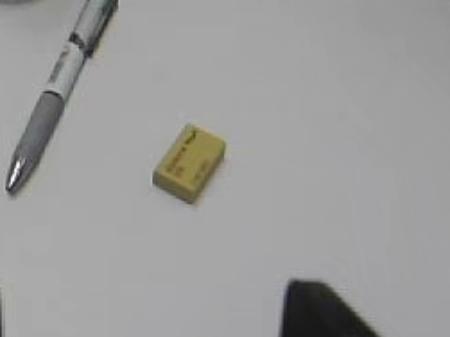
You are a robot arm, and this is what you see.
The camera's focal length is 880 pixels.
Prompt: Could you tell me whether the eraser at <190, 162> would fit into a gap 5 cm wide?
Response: Yes

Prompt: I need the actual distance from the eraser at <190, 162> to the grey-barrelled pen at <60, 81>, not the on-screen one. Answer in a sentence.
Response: Measured in 3D, the distance from the eraser at <190, 162> to the grey-barrelled pen at <60, 81> is 7.8 cm.

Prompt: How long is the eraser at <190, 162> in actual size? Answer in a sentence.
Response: In real life, the eraser at <190, 162> is about 3.5 cm long.

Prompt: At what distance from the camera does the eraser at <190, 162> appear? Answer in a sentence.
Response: In this image, the depth of the eraser at <190, 162> is roughly 40.1 cm.

